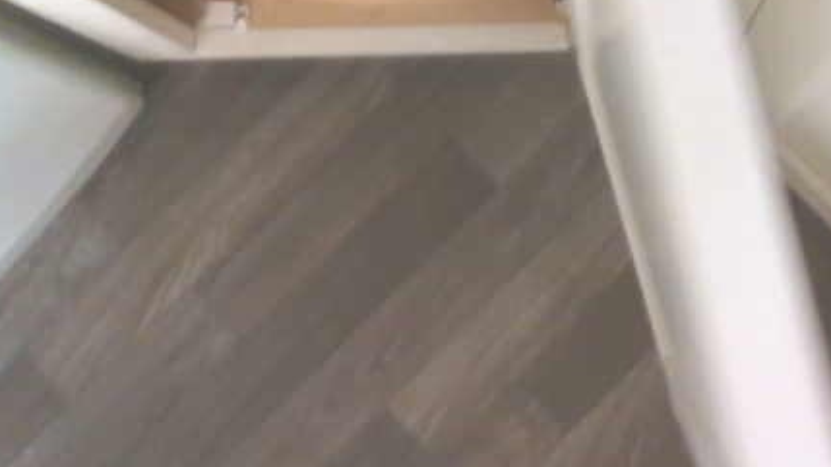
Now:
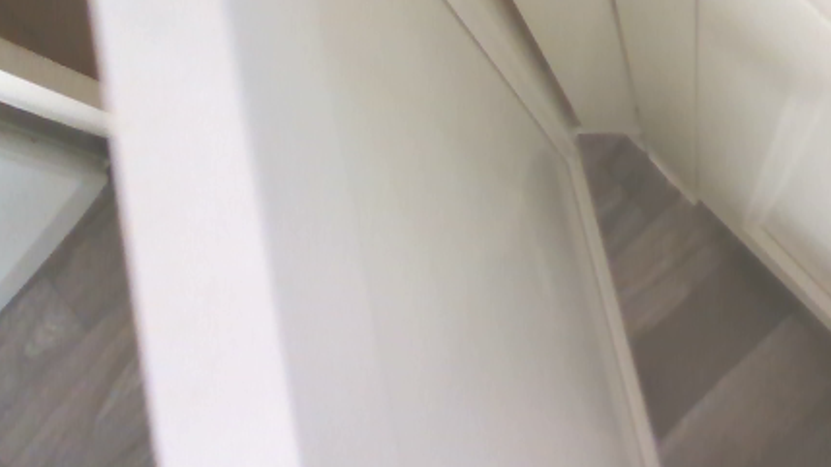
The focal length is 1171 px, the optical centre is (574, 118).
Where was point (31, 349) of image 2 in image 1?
[69, 268]
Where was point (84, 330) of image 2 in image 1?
[120, 248]
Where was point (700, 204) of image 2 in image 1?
hidden
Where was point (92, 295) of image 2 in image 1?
[126, 215]
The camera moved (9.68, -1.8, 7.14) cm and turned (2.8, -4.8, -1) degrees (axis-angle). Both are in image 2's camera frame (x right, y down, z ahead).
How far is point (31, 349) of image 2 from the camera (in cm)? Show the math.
Match in image 1: (69, 268)
Lens distortion: small
Without the rotation = (69, 268) rotated by (-2.8, 4.8, 1) degrees = (175, 313)
Parallax in x = 175 - 31 = 144 px
Pixels from centre = 175 - 574 = -399 px
Depth = (focal length * move right - pixels from centre * move ahead) / parallax = (1171 * 9.68 - (-399) * 7.14) / 144 = (11335.28 - (-2848.86)) / 144 = 14184.14 / 144 = 98.5 cm
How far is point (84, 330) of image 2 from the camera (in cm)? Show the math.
Match in image 1: (120, 248)
Lens distortion: small
Without the rotation = (120, 248) rotated by (-2.8, 4.8, 1) degrees = (224, 295)
Parallax in x = 224 - 84 = 140 px
Pixels from centre = 224 - 574 = -350 px
Depth = (focal length * move right - pixels from centre * move ahead) / parallax = (1171 * 9.68 - (-350) * 7.14) / 140 = (11335.28 - (-2499)) / 140 = 13834.28 / 140 = 98.8 cm
